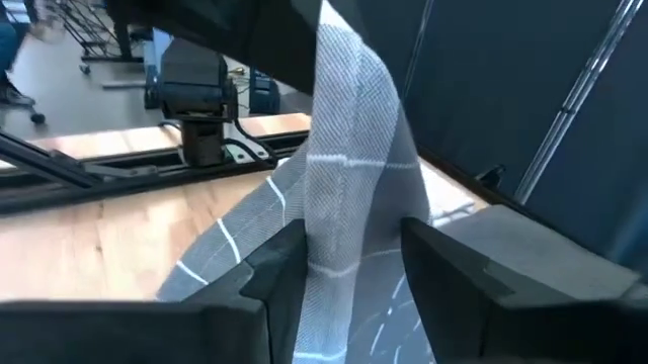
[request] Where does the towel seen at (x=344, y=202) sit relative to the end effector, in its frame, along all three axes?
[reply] 0.4 centimeters left, 1.8 centimeters up and 1.1 centimeters back.
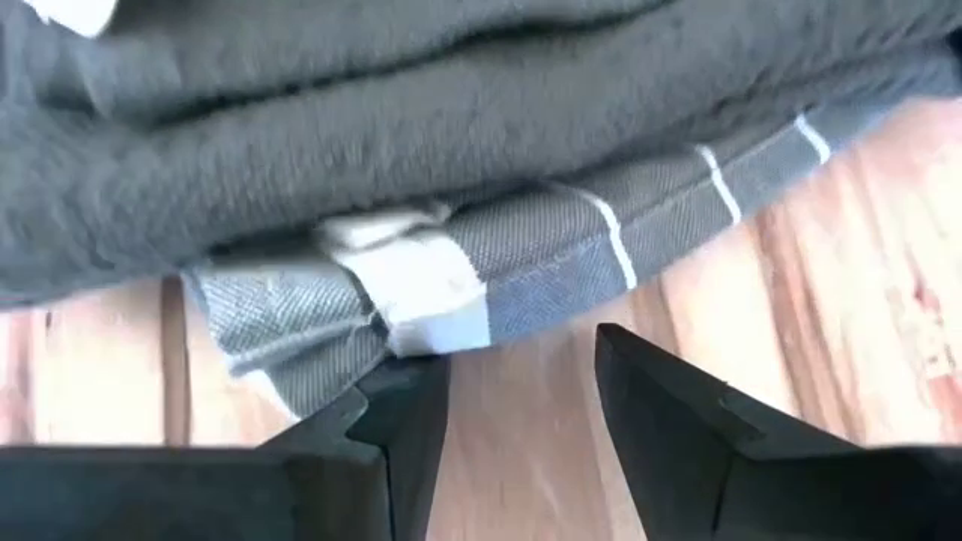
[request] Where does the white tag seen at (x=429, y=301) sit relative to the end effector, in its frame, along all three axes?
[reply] 2.0 centimeters left, 2.1 centimeters up and 1.8 centimeters back.
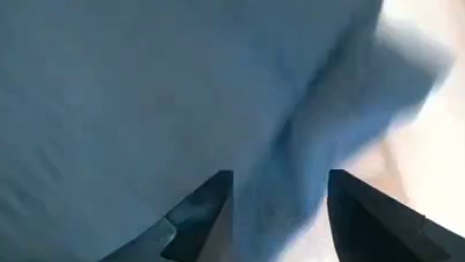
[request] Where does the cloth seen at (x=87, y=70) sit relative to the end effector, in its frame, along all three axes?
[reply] 7.1 centimeters left, 2.7 centimeters up and 4.2 centimeters forward.
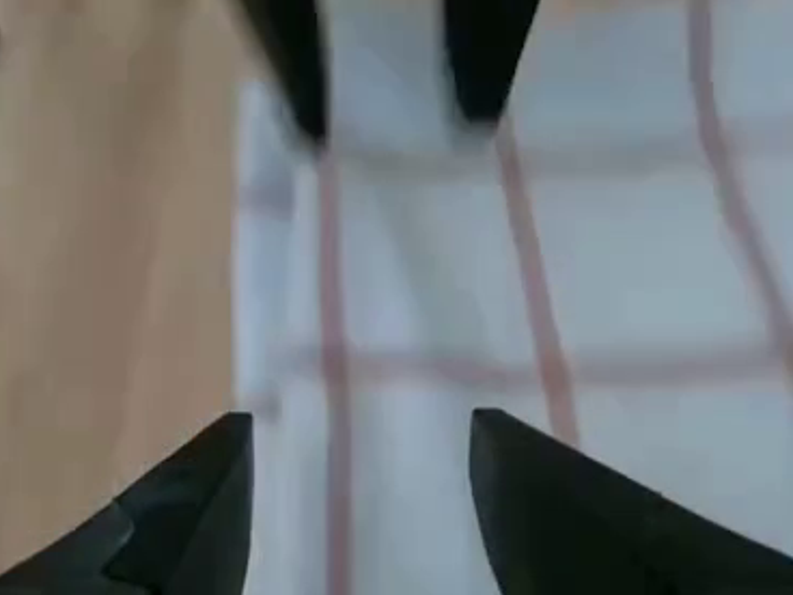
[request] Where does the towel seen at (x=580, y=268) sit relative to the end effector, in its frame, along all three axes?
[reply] 7.0 centimeters right, 0.3 centimeters up and 9.8 centimeters forward.
